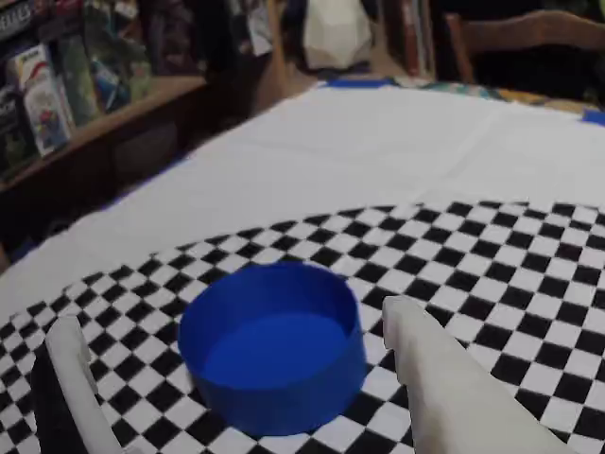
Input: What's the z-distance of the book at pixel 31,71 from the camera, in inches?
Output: 28.8
